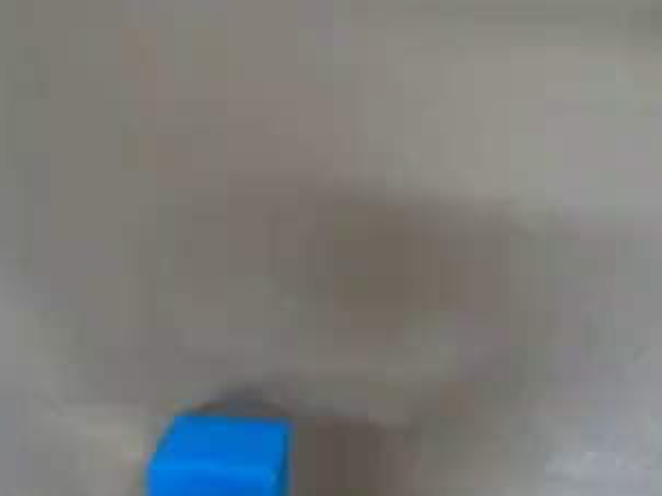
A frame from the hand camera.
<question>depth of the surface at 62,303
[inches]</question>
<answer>5.5in.</answer>
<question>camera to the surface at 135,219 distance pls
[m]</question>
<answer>0.137m.</answer>
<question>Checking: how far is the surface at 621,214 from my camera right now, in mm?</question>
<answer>133mm.</answer>
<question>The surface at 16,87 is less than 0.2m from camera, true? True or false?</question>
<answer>True.</answer>
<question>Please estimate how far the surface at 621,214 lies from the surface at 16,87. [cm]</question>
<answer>9.5cm.</answer>
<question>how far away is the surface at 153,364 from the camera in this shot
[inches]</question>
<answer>5.6in.</answer>
